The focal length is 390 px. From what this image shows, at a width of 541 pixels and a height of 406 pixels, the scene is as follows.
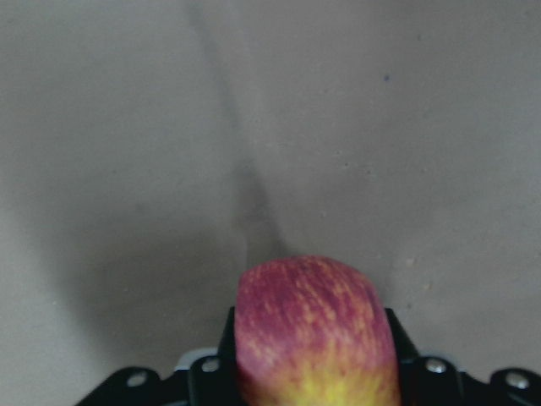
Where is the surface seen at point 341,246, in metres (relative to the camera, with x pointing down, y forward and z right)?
(0.018, 0.163, 0.028)

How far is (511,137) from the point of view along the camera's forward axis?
15.5cm

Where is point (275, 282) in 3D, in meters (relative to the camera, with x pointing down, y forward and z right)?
(0.026, 0.125, 0.000)

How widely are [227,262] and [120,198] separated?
0.05 m

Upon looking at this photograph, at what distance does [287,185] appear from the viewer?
6.22 inches

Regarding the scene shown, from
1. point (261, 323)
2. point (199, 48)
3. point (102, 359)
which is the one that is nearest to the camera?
point (261, 323)

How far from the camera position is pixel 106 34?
0.15m

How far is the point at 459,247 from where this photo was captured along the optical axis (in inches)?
6.44

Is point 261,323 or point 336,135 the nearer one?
point 261,323

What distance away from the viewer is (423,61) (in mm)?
149

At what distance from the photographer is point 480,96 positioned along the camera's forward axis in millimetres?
152

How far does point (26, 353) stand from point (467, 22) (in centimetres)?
22.8

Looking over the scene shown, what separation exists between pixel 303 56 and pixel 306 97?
0.050 feet

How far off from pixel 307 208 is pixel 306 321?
0.191 ft

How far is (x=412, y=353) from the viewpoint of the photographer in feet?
0.40

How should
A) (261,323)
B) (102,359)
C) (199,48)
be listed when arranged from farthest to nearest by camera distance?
1. (102,359)
2. (199,48)
3. (261,323)

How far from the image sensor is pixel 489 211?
161 millimetres

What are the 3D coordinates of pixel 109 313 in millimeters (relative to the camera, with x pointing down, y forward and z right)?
(48, 168, -71)

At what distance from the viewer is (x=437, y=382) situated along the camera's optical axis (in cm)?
10.5

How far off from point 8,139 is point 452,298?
194 millimetres

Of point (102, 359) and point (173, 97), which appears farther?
point (102, 359)

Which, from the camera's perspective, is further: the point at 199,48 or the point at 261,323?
the point at 199,48

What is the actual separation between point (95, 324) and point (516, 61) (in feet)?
0.66
